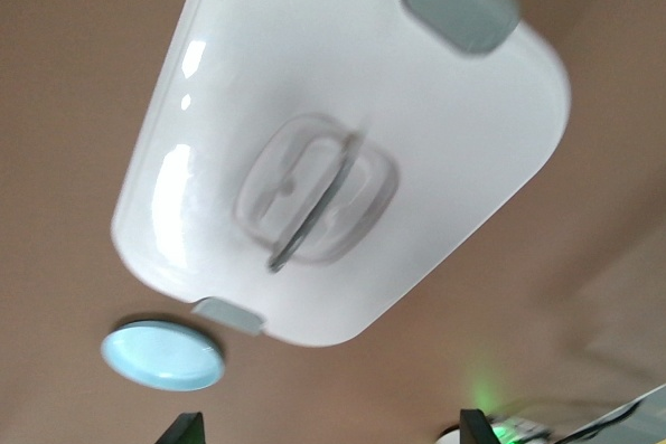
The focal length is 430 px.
1. How much does the wrist need to advance for the fingertips to be even with the box at pixel (336, 160)?
5.8 inches
2. In the wrist cam, what up/down offset separates the end effector's pointing axis from the box at pixel (336, 160)?
Up: 4.4 inches
